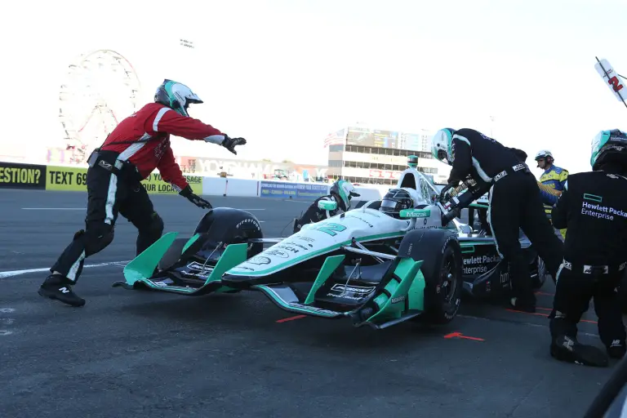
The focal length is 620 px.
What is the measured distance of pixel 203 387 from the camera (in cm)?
326

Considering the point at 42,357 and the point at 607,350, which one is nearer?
the point at 42,357

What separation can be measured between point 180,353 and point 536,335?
2.78m

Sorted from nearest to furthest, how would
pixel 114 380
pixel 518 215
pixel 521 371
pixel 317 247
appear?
pixel 114 380, pixel 521 371, pixel 317 247, pixel 518 215

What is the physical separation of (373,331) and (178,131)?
7.36 feet

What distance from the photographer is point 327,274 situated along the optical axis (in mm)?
4680

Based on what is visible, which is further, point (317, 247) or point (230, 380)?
point (317, 247)

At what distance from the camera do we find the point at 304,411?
301 cm

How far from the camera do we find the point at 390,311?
4.32 metres

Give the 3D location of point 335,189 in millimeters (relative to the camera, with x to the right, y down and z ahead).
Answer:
(361, -309, 10047)

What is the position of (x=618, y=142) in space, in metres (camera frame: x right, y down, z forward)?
(2.03, -0.44, 4.15)

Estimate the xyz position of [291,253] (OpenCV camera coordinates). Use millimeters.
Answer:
(-175, 346, 4859)

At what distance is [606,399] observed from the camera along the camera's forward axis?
3.89ft

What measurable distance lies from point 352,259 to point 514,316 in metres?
1.58

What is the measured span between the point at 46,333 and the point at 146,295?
1578 mm

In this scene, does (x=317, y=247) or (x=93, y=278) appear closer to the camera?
(x=317, y=247)

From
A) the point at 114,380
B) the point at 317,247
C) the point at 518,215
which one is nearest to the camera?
the point at 114,380

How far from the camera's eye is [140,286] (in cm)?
498

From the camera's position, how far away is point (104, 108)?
56000 mm

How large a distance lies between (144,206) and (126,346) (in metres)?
1.97

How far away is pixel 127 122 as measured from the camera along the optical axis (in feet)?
17.5

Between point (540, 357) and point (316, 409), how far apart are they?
191cm

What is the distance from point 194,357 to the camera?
3.80 m
